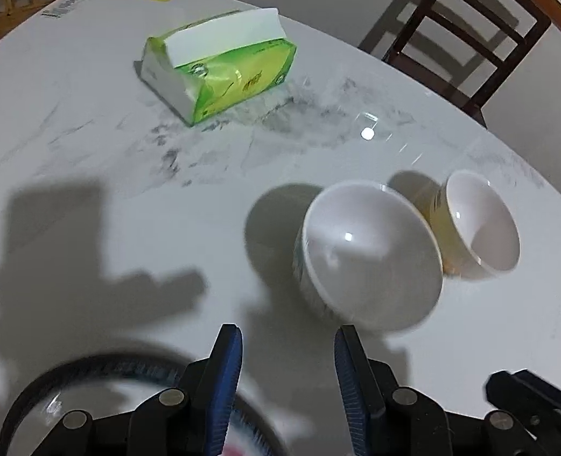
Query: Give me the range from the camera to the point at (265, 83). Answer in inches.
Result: approx. 12.8 inches
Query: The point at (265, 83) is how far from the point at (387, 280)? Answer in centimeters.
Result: approx. 23.2 centimeters
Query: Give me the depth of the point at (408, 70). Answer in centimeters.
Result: approx. 82.6 centimeters
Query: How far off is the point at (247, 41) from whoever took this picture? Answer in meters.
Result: approx. 0.283 meters
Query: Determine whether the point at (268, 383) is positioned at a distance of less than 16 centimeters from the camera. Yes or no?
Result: no
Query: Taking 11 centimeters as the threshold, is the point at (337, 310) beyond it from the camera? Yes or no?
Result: yes
